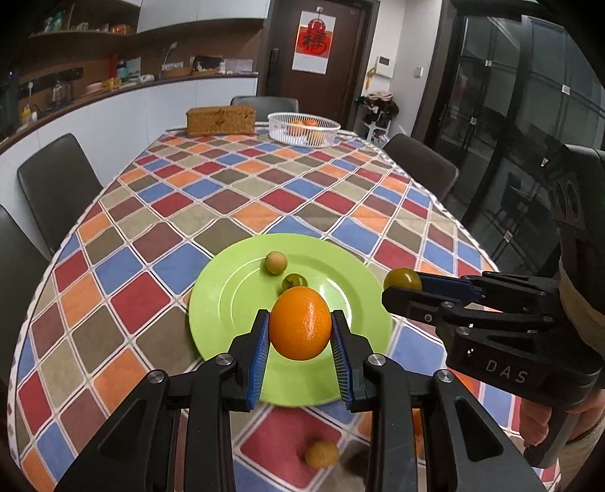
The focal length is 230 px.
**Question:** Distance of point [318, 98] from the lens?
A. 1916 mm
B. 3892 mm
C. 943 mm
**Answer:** A.

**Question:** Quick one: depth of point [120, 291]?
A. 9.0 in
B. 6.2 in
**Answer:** A.

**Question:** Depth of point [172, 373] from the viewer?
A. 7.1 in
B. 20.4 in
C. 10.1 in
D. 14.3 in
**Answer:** A.

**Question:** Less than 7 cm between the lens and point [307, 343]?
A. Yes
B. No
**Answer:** B.

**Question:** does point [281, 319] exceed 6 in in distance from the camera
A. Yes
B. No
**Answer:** B.

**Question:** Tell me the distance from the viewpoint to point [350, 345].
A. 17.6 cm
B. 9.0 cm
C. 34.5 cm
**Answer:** B.

